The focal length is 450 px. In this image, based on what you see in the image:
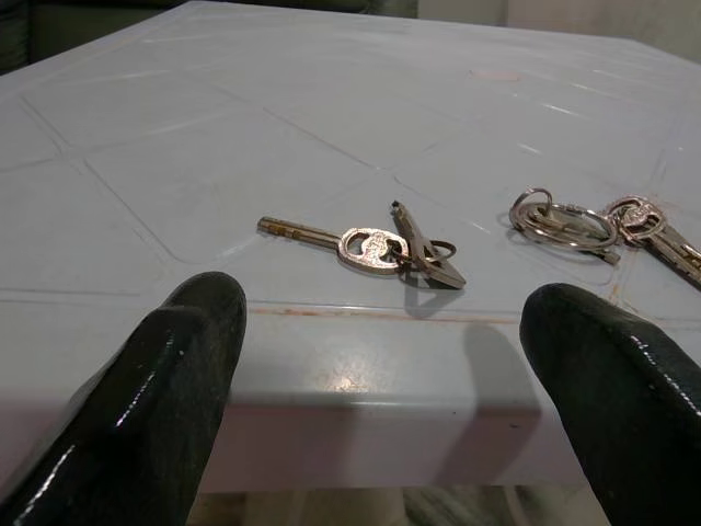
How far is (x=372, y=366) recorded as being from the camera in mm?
118

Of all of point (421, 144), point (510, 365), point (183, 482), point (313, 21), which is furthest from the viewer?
point (313, 21)

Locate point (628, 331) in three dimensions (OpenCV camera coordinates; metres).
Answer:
(0.044, 0.011, 0.074)

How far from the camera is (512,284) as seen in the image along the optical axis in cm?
15.6

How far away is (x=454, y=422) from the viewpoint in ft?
0.38

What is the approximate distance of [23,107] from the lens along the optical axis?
24.3 centimetres

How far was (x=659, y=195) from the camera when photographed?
9.25 inches

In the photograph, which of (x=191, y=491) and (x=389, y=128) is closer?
(x=191, y=491)

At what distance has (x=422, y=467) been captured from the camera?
123 millimetres

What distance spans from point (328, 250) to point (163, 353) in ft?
0.32

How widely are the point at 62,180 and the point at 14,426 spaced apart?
0.365ft

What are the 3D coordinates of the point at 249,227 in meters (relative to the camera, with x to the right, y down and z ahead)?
(-0.040, -0.013, 0.166)

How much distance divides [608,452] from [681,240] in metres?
0.15

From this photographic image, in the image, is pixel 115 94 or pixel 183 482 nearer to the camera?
pixel 183 482

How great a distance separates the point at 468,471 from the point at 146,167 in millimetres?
177

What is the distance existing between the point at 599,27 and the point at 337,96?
3.426 ft

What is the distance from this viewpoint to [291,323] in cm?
12.7

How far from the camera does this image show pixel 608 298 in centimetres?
15.6

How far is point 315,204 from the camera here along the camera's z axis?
0.19 meters

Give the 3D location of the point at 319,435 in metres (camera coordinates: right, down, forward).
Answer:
(-0.010, 0.044, 0.114)

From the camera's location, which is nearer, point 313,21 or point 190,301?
point 190,301

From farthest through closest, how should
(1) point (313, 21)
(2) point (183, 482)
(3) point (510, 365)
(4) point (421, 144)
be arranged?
1. (1) point (313, 21)
2. (4) point (421, 144)
3. (3) point (510, 365)
4. (2) point (183, 482)

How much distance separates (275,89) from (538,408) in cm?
28.7
